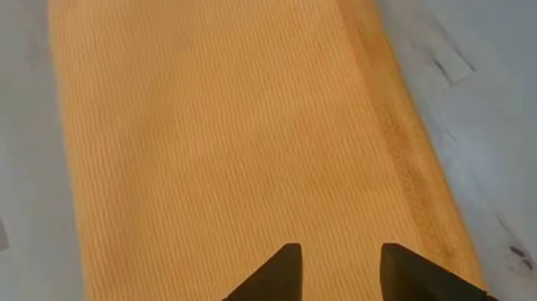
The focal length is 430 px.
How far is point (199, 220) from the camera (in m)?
0.181
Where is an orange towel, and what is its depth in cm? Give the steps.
Pixel: (250, 149)
Endpoints: (75, 202), (433, 153)
Span in pixels = √((433 - 75)² + (202 - 153)²) = 361 px
Actual span ≈ 15.7 cm
Depth = focal length · actual span / span in pixels = 430 · 15.7 / 361 = 18.7 cm
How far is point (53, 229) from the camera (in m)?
0.194
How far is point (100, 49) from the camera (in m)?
0.207
